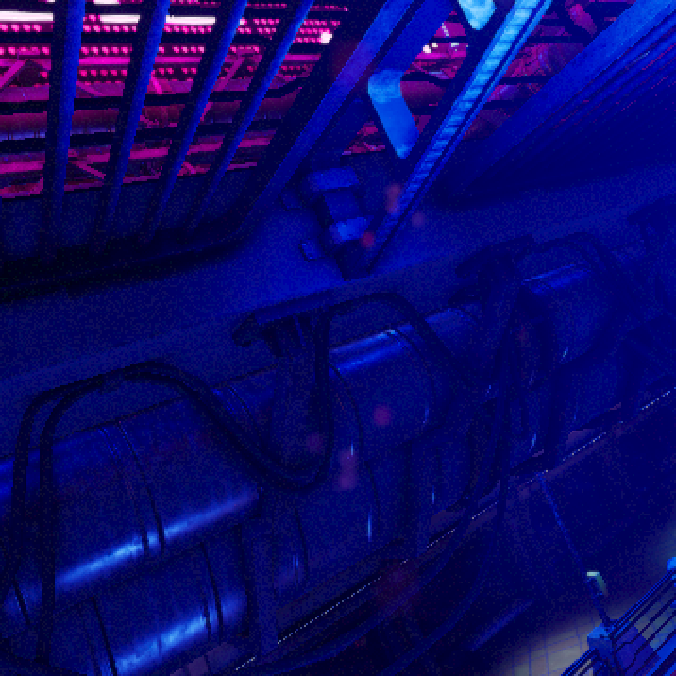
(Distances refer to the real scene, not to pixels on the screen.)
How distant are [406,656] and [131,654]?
190 cm

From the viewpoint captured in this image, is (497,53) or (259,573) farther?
(259,573)

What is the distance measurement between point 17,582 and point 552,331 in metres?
3.92

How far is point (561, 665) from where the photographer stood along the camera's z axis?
46.8ft

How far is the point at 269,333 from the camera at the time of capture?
9.40ft

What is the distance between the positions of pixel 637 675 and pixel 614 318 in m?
10.5

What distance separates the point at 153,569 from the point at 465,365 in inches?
96.8

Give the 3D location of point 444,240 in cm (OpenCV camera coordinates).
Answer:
(60, -54, 328)

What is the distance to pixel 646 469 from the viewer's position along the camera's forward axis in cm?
2220

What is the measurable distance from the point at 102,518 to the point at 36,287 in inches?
55.2

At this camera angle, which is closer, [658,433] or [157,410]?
[157,410]

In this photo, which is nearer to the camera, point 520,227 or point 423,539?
point 520,227

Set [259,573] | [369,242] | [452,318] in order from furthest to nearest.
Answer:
[452,318], [259,573], [369,242]

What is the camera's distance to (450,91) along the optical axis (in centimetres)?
203

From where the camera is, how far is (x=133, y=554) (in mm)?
3271

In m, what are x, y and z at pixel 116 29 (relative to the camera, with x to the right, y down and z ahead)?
(-5.74, -8.09, 15.86)

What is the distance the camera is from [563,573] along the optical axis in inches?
741

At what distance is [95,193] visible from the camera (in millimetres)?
2516

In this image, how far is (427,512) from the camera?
5164 mm

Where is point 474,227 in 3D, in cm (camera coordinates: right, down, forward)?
(80, -64, 341)

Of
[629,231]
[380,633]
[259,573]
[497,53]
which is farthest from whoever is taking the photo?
[380,633]

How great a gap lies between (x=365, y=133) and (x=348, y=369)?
1327cm

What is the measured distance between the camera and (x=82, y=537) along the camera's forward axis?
3.10 meters
